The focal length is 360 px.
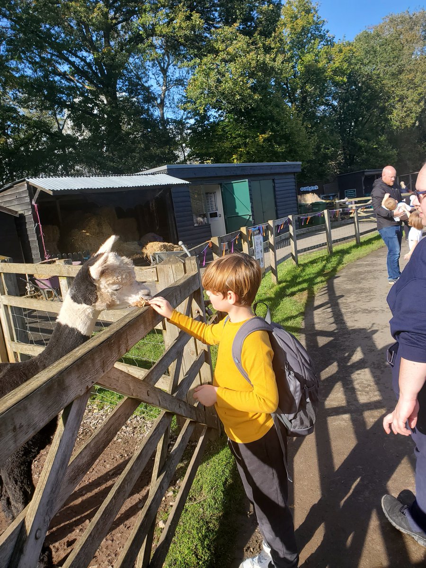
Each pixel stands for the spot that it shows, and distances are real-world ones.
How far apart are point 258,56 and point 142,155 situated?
10487 mm

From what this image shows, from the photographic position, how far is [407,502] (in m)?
2.26

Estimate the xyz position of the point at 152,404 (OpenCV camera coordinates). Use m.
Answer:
(-0.32, 0.64, 1.90)

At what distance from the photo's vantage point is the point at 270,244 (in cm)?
846

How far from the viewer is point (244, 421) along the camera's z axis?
185 cm

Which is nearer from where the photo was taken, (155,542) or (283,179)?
(155,542)

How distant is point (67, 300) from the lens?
90.4 inches

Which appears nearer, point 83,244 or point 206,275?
point 206,275

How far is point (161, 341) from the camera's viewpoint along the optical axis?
5.61 m

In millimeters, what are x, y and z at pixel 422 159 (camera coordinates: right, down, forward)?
(24962, -14831, 42656)

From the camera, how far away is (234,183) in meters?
17.0

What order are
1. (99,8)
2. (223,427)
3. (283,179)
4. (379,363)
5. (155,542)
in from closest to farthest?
(155,542) → (223,427) → (379,363) → (283,179) → (99,8)

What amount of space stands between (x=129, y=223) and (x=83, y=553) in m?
15.7

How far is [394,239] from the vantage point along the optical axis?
21.9 feet

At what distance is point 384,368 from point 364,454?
60.8 inches

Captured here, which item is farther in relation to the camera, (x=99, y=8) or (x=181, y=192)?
(x=99, y=8)

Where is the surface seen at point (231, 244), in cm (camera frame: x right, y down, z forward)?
(37, -78, 700)

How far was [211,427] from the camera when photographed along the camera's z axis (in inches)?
124

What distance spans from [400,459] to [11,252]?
13.0 m

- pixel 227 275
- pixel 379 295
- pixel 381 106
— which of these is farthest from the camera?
pixel 381 106

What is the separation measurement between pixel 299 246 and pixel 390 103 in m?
34.7

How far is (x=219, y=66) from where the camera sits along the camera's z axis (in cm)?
2462

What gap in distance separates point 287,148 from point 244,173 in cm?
1222
